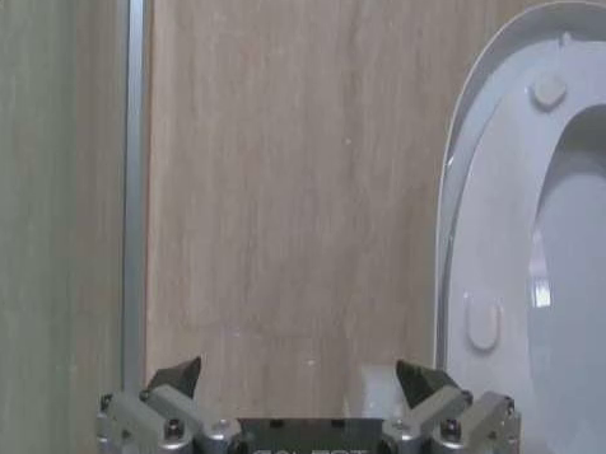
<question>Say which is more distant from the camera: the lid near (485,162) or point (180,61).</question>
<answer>point (180,61)</answer>
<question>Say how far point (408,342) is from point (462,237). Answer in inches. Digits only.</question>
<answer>14.6</answer>
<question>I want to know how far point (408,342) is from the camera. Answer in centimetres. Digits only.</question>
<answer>75.4</answer>
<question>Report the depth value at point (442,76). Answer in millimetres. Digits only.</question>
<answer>745</answer>
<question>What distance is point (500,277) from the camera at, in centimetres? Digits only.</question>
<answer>41.1</answer>
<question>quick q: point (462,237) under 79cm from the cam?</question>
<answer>yes</answer>
